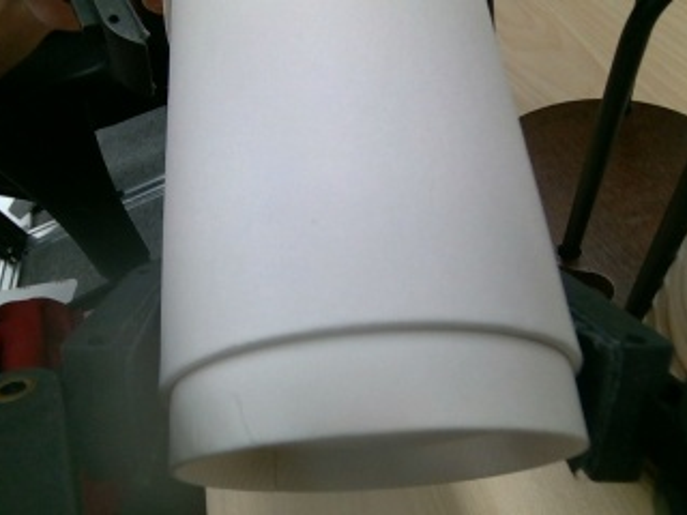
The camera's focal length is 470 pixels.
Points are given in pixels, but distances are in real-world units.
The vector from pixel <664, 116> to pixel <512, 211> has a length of 21.9 cm.
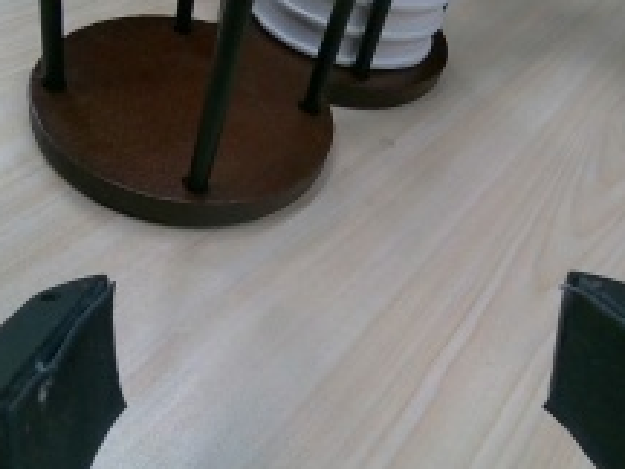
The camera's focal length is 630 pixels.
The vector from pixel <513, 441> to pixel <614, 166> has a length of 16.6 cm.
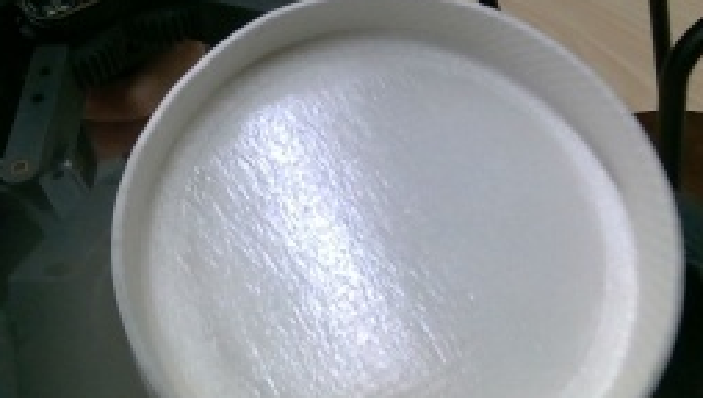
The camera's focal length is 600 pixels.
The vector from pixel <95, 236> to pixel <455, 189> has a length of 4.6 cm.
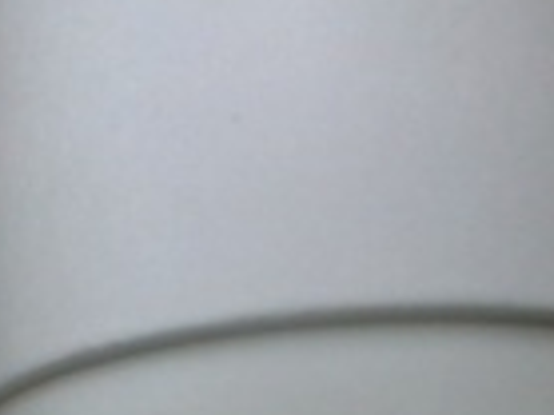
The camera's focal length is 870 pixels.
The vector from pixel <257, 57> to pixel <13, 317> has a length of 2.4 cm.
